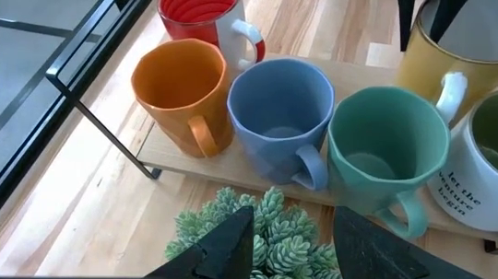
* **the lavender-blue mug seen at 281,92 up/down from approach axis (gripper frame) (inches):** up: 1
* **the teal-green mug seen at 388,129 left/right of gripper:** right
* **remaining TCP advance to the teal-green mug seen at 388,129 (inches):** 7
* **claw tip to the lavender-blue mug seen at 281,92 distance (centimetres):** 20
